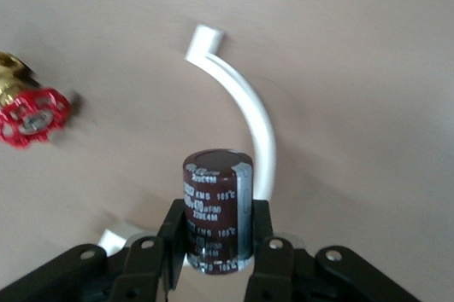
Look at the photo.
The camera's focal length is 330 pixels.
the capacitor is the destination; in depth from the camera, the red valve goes closer
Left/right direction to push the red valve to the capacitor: right.
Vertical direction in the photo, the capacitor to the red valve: up.
